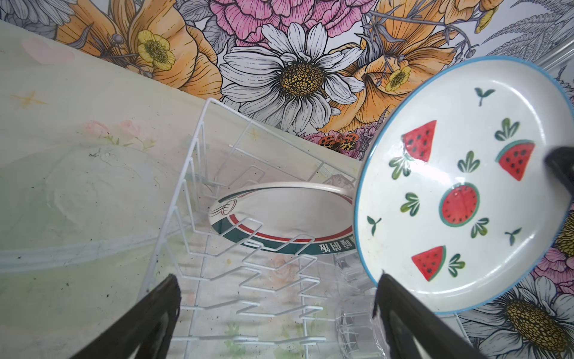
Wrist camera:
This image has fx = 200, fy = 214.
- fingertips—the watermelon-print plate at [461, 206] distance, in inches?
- 7.4 in.
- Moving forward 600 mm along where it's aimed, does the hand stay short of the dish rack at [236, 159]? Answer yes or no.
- No.
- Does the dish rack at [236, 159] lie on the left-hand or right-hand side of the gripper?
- Left.
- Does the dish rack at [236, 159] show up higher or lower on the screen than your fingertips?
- Higher.
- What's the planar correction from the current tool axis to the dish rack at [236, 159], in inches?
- Left: 3.1 in, down: 2.5 in.
